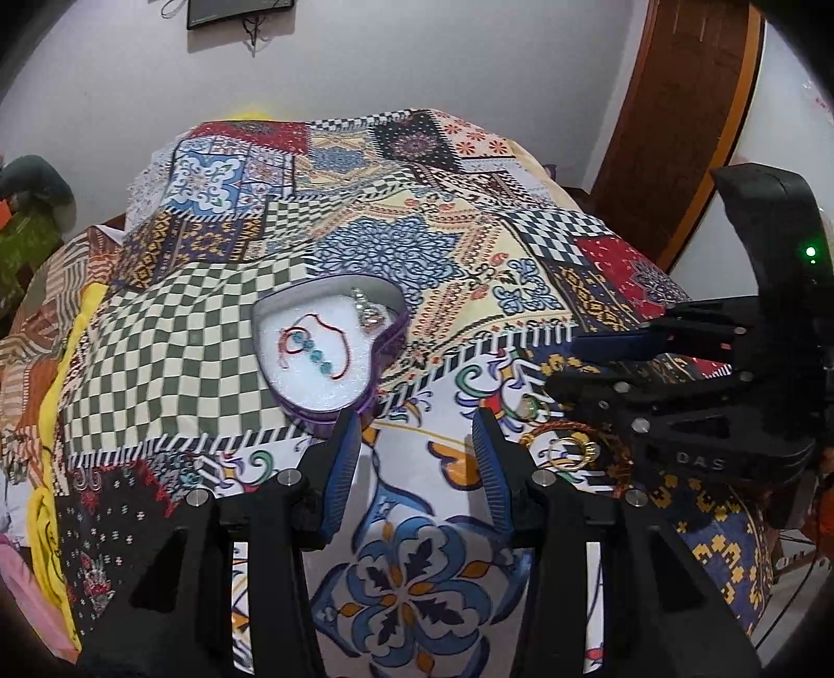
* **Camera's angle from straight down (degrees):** 35
